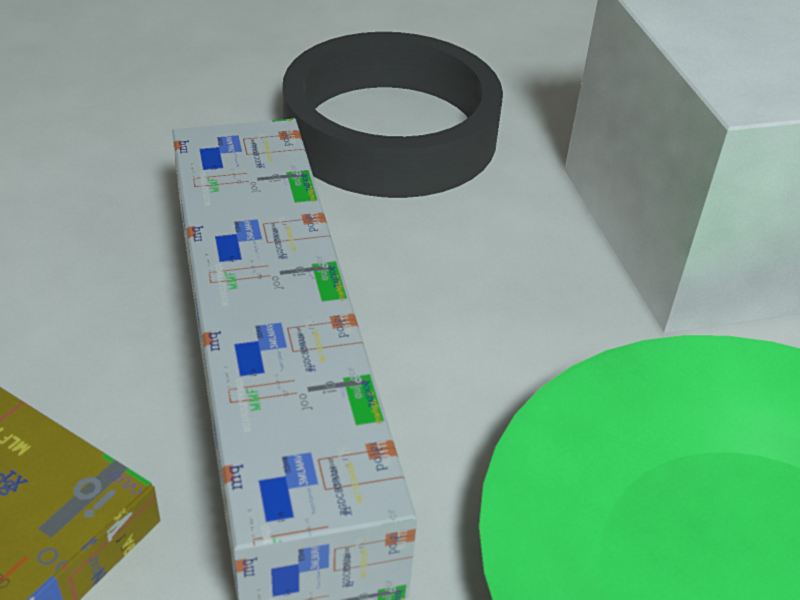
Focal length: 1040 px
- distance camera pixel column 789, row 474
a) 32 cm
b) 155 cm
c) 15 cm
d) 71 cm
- a)
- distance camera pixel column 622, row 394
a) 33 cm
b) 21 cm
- a)
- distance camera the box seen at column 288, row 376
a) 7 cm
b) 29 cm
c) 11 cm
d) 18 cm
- b)
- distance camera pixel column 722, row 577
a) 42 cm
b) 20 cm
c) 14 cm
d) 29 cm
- d)
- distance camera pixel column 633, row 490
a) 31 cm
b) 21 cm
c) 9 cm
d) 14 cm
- a)
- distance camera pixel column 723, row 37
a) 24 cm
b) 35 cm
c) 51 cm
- b)
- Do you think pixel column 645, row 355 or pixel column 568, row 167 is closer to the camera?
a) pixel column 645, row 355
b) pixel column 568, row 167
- a)
